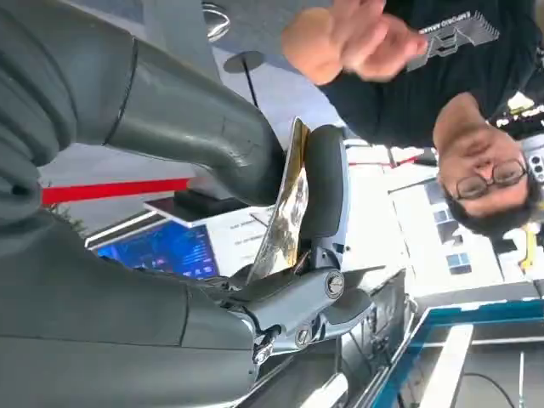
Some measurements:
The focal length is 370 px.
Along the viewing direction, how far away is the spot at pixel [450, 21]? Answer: About 80.4 cm
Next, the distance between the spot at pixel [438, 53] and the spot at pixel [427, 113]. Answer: About 13.6 cm
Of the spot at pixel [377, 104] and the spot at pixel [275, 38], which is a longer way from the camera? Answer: The spot at pixel [275, 38]
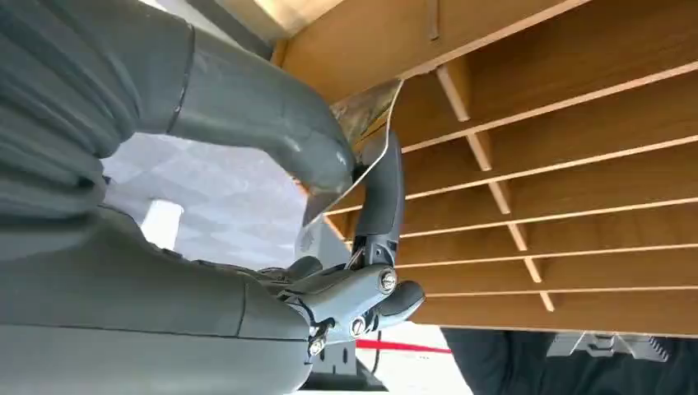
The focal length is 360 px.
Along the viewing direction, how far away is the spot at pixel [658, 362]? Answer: About 70.7 cm
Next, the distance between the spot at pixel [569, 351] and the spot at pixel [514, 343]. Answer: About 11.1 cm
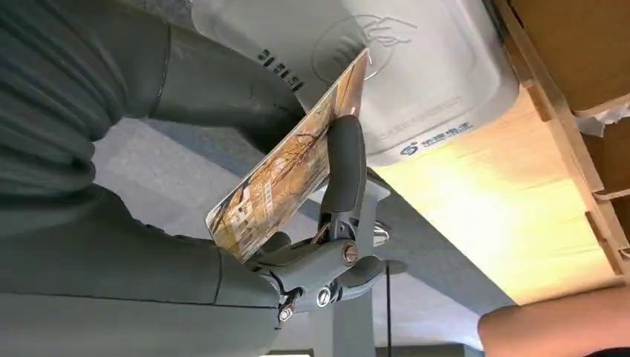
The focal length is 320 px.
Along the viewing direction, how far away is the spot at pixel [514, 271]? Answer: About 37.1 cm
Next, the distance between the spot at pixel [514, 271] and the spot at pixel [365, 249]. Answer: About 102.4 cm
